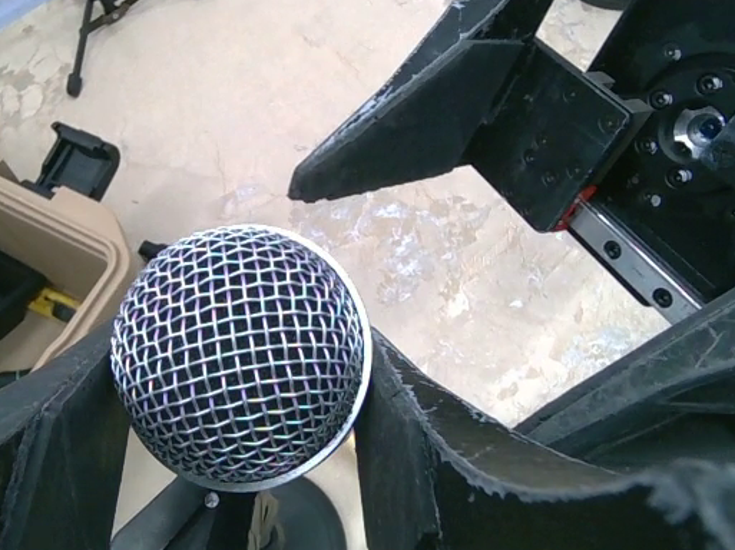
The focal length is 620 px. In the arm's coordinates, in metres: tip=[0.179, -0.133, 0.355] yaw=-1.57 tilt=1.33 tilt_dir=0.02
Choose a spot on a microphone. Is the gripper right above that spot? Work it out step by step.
Microphone: at (241, 327)
Spot straight below the gripper: (245, 333)
Error right in the picture ≈ 0.006 m
Error up in the picture ≈ -0.015 m
Picture right, in the arm's axes = (cos(yaw), sin(yaw)) = (cos(-1.57), sin(-1.57)) = (0.001, -1.000)
Picture up, in the arm's axes = (-sin(yaw), cos(yaw)) = (1.000, 0.001)
Move = error right × picture right + error up × picture up = 0.006 × (0.001, -1.000) + (-0.015) × (1.000, 0.001) = (-0.015, -0.006) m
New position = tip + move = (0.179, -0.133) + (-0.015, -0.006) = (0.164, -0.139) m
Length of the move = √((-0.015)² + (-0.006)²) = 0.016 m
Lined up (within 0.02 m)? 0.016 < 0.02, so yes
